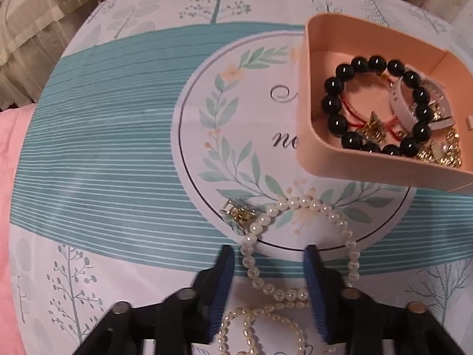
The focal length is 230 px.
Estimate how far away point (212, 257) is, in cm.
13.8
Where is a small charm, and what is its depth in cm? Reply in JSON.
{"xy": [239, 215], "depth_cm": 13.9}
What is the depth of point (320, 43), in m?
0.167
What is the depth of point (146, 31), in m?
0.185
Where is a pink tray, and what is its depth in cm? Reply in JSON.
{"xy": [334, 39], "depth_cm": 16.5}
